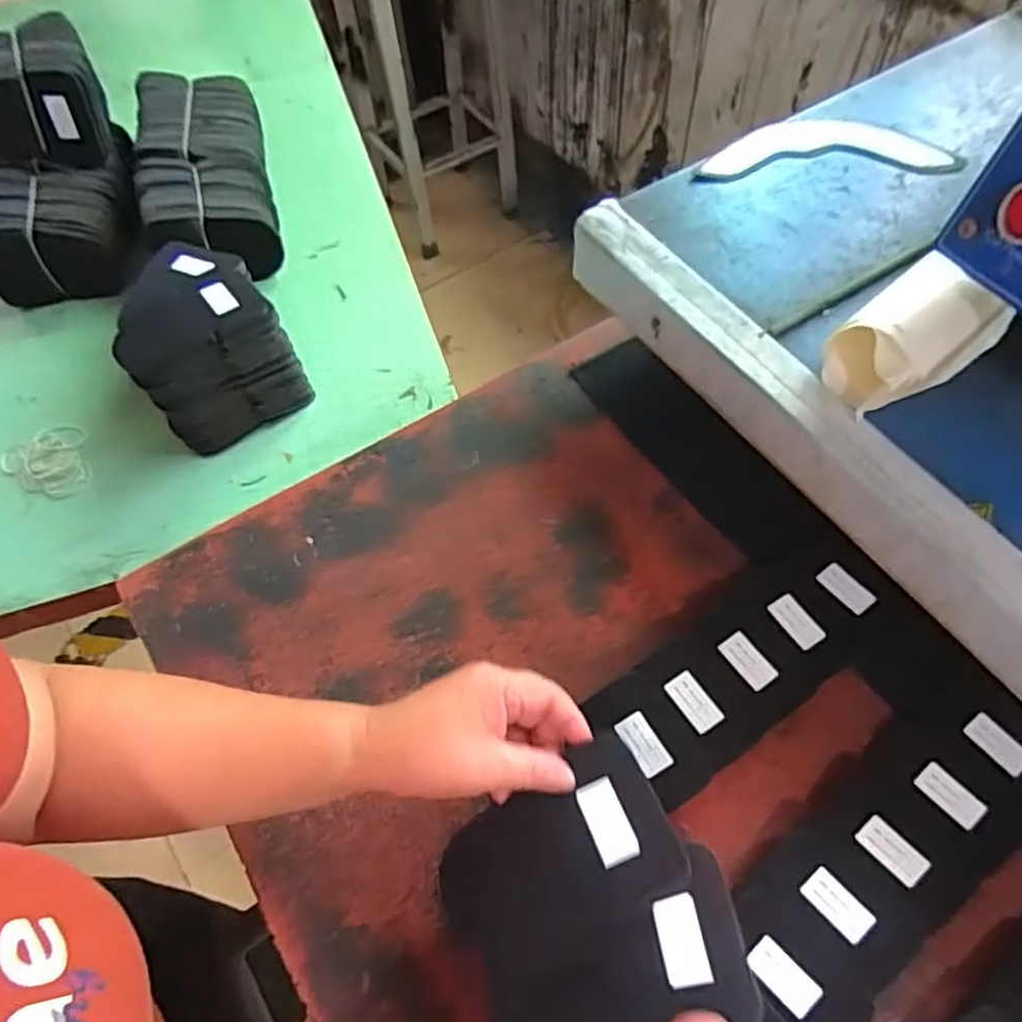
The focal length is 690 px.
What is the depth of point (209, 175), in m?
0.781
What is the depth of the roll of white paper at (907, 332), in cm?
42.9
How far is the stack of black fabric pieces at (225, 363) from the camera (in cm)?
70.3
